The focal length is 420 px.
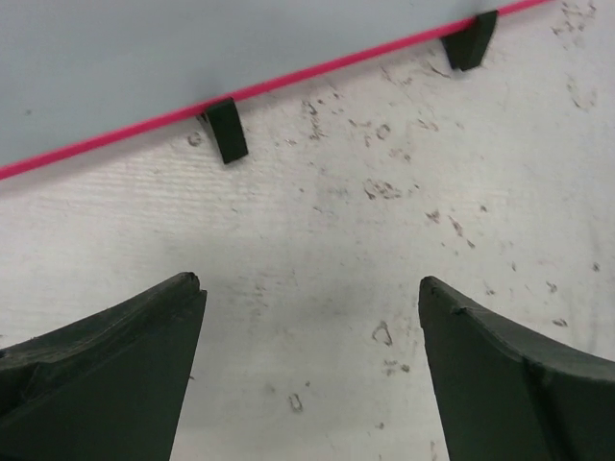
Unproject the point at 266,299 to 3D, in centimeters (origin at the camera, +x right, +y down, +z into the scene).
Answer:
(-2.1, 3.5, 21.4)

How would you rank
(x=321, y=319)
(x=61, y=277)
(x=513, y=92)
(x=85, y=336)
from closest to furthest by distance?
(x=85, y=336) → (x=61, y=277) → (x=321, y=319) → (x=513, y=92)

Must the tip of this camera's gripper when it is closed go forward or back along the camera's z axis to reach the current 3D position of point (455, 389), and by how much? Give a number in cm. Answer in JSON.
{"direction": "back", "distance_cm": 4.5}

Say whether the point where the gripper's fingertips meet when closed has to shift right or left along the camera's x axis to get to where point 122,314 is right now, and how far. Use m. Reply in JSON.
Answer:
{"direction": "left", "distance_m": 0.045}

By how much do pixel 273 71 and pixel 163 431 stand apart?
0.170m

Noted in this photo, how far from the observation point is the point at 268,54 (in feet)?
0.699

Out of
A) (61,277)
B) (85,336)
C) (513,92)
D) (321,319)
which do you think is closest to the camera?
(85,336)

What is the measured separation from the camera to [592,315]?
261 millimetres

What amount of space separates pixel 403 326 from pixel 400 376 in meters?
0.028

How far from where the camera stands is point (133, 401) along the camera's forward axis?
3.80 inches

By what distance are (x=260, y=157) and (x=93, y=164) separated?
78 mm

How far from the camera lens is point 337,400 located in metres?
0.223

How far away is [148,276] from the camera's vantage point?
0.661 feet

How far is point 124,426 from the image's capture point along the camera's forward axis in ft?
0.304

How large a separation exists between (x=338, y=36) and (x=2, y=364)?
0.684 ft

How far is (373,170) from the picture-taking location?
0.743 ft

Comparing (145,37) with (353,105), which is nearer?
(145,37)

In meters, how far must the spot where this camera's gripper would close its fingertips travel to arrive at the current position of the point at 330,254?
0.074

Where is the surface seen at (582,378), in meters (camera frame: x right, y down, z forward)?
(0.040, 0.022, 0.059)

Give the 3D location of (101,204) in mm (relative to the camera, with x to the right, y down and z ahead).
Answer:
(-96, -12, 197)

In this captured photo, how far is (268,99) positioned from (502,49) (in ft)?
0.478

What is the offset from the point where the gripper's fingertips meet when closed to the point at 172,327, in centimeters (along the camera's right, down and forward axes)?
(-3.9, 0.9, -2.9)

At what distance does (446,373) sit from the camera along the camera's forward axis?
11.2cm

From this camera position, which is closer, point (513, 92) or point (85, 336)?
point (85, 336)

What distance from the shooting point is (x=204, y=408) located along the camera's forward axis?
0.208 meters

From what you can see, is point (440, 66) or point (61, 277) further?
point (440, 66)
